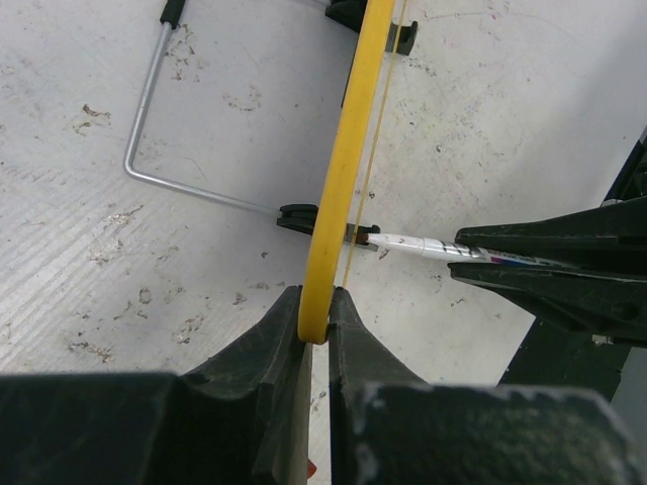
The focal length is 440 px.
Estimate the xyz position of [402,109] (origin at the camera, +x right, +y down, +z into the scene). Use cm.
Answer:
(6.3, -10.4, 34.3)

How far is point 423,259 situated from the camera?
0.340 metres

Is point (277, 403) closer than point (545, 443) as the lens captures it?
No

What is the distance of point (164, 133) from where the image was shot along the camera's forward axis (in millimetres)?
265

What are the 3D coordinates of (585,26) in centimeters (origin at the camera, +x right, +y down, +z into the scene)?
(27.6, -22.7, 45.1)

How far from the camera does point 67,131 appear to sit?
24.4 cm

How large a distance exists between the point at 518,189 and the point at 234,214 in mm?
260

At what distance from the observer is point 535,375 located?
0.381 m

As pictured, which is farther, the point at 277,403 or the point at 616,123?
the point at 616,123

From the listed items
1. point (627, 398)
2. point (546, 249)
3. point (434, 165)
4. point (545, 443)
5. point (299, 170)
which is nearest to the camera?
point (545, 443)

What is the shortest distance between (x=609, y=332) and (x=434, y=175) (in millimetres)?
180

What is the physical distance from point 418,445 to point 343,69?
0.323 metres

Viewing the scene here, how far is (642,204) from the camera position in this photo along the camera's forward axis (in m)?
0.182

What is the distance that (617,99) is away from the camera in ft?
1.525

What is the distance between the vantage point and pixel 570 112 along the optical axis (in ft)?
1.409

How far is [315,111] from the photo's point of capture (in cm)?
30.9

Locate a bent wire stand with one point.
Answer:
[137,123]

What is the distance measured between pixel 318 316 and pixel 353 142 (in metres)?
0.043
